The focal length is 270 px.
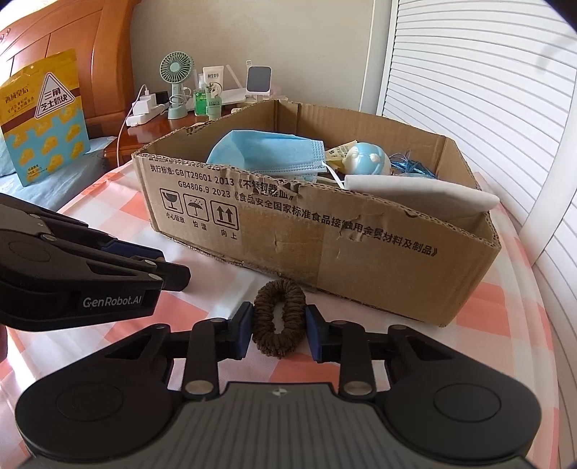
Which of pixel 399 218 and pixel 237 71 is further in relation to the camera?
pixel 237 71

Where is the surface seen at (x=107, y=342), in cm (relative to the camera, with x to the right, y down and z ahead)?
(-11.4, 6.3, 14.5)

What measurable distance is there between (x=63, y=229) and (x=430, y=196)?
0.694 ft

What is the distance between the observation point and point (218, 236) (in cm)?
18.8

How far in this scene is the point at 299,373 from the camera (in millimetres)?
141

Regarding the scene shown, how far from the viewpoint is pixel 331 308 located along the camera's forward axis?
17.3 centimetres

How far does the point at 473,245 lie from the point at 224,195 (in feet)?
0.47

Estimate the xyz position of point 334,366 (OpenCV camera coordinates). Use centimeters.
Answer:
(3.3, 6.9, 14.5)

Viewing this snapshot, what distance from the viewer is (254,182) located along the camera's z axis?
147 mm

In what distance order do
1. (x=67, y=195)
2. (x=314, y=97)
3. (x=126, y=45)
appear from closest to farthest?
(x=67, y=195) < (x=126, y=45) < (x=314, y=97)

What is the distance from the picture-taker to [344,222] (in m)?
0.14

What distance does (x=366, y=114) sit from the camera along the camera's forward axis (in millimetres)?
306

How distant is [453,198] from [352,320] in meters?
0.10

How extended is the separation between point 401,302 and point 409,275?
2.3cm

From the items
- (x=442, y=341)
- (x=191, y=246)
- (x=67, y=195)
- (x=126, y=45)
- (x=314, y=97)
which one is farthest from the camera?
(x=314, y=97)

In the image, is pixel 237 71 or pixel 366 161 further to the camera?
pixel 237 71

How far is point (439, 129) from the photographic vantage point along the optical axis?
500mm

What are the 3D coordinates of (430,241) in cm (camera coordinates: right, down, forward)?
(7.6, -0.3, 12.0)

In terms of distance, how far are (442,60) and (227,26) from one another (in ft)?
2.21

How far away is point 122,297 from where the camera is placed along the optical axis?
90 mm

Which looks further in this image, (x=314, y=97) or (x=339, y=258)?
(x=314, y=97)

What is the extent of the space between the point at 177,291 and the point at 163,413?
13.7cm

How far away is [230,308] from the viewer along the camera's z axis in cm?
17.3
